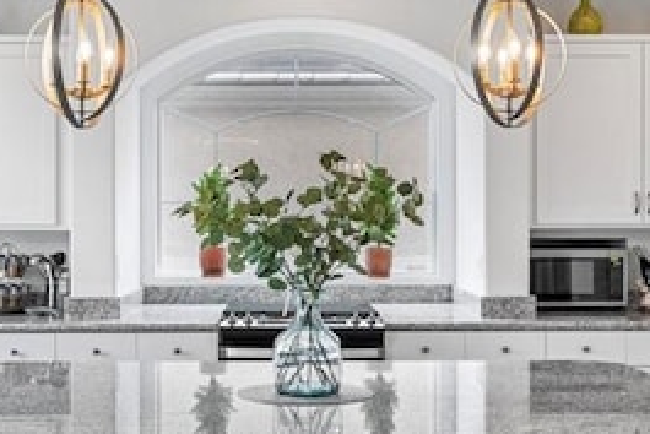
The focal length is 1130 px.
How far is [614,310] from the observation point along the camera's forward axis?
5.69m

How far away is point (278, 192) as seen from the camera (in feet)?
19.8

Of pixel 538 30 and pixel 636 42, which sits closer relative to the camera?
pixel 538 30

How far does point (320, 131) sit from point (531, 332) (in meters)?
1.66

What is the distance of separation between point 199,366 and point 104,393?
22.8 inches

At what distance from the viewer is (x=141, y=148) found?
5861 millimetres

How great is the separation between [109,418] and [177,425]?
0.62 ft

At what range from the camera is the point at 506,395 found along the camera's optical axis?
2.94m

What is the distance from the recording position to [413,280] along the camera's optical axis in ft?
19.8

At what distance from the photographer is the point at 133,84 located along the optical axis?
540 centimetres

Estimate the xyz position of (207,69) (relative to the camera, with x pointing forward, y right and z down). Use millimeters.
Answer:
(6014, -627, -780)

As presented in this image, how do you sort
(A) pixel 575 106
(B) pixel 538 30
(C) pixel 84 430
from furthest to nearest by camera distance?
1. (A) pixel 575 106
2. (B) pixel 538 30
3. (C) pixel 84 430

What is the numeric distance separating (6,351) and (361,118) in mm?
2231

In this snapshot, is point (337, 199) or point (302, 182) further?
point (302, 182)

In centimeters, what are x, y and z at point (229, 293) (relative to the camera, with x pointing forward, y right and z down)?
(590, -50, 40)

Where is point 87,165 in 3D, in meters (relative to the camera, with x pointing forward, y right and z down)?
(5.37, -1.14, -0.24)

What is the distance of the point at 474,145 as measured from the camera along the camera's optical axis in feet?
18.5

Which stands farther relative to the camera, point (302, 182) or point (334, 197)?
point (302, 182)

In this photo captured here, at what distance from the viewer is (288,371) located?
2949 millimetres

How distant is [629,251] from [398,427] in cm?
365

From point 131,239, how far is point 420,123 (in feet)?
5.50

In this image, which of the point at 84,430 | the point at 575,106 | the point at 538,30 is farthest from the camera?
the point at 575,106

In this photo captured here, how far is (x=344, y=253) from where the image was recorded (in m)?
2.80
